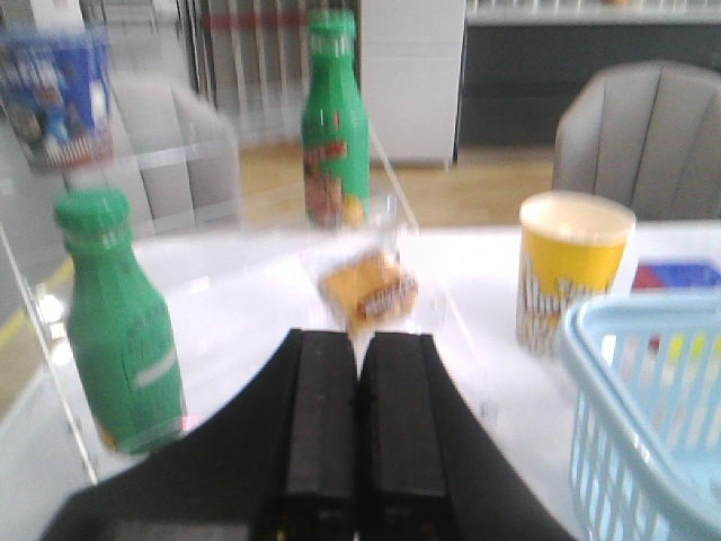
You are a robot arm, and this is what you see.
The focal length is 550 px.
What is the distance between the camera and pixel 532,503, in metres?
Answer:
0.071 metres.
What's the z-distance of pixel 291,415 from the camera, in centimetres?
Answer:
8.6 centimetres.
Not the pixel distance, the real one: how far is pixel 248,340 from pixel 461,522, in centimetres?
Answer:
67.0 centimetres.
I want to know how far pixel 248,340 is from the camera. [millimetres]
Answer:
711 millimetres.
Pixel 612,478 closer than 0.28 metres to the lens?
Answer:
No.
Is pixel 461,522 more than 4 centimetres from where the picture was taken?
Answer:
Yes.
